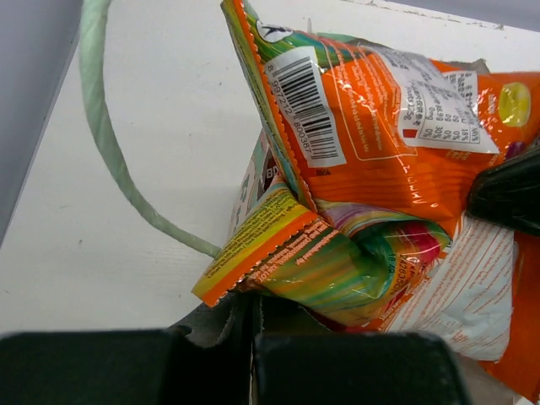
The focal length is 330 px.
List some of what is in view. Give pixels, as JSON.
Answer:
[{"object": "pale green string handle", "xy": [105, 143]}]

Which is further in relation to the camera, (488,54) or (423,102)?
(488,54)

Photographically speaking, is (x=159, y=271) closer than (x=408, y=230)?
No

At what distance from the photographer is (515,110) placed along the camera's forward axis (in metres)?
0.115

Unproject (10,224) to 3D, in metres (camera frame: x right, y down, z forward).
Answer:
(-0.305, 0.022, 0.375)

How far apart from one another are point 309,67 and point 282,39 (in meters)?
0.012

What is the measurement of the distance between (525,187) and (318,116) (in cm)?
6.1

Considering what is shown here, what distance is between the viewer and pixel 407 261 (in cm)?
9.5

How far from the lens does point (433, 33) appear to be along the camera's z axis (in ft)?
1.773

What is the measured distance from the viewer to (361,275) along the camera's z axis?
94 mm

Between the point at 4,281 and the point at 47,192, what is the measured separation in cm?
10.6

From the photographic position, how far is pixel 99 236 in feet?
1.253

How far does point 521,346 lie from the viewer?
0.122m

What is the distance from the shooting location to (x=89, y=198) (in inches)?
15.48

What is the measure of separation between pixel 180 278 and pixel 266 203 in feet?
1.006

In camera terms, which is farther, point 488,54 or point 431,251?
point 488,54

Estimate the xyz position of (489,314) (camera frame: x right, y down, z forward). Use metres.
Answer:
(0.077, 0.039, 0.118)

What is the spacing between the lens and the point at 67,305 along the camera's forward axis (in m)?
0.356
